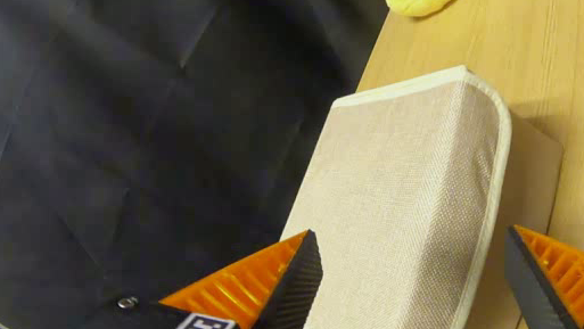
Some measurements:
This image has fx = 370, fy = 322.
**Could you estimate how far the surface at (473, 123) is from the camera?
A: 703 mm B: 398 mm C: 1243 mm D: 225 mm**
D

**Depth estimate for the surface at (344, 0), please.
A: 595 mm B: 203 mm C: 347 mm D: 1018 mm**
D

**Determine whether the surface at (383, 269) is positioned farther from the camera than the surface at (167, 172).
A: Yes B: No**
B

